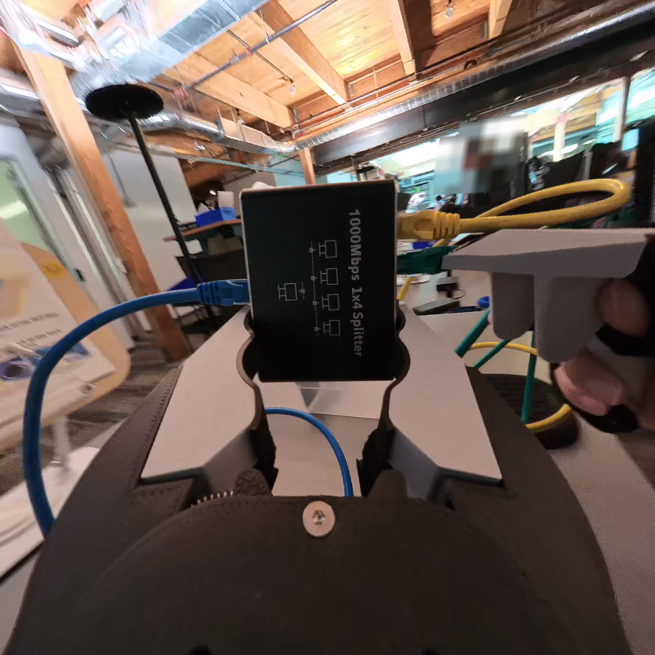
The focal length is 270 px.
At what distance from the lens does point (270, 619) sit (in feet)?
0.130

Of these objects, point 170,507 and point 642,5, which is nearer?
point 170,507

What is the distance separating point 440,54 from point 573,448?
6749mm

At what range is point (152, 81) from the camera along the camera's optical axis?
3210mm

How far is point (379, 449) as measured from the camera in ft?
0.258

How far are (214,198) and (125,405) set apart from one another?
188.5 cm

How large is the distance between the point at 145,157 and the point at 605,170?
15.653 ft

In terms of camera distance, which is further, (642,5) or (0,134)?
(642,5)

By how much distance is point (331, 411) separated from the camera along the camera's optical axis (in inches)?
16.50

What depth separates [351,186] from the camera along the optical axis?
0.108 m

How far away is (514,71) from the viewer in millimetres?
4521

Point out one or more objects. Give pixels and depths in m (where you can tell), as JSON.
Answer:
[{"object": "blue cord", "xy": [98, 322]}, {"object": "switch", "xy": [318, 279], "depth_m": 0.115}]

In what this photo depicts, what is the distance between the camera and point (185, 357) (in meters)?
3.074

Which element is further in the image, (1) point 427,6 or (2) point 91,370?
(1) point 427,6

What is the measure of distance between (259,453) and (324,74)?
575.9 centimetres

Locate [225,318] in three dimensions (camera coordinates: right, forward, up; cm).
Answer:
(-96.0, 258.2, 8.5)

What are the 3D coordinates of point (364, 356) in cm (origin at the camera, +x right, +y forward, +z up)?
(1.6, 12.1, -1.3)

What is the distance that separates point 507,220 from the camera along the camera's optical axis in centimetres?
11.8
